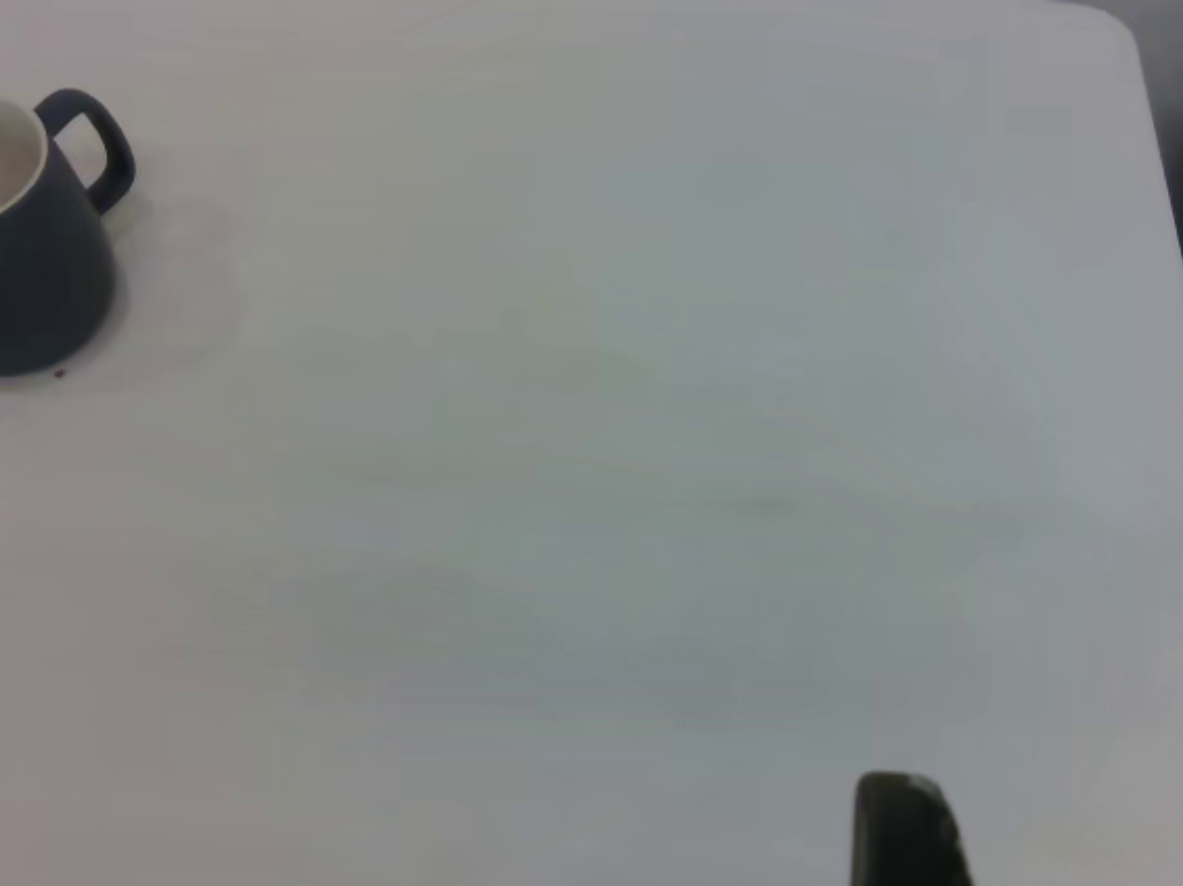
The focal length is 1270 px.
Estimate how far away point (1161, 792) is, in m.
0.488
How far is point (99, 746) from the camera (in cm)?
46.9
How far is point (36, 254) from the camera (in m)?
0.499
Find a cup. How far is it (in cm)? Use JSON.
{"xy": [57, 273], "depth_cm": 51.5}
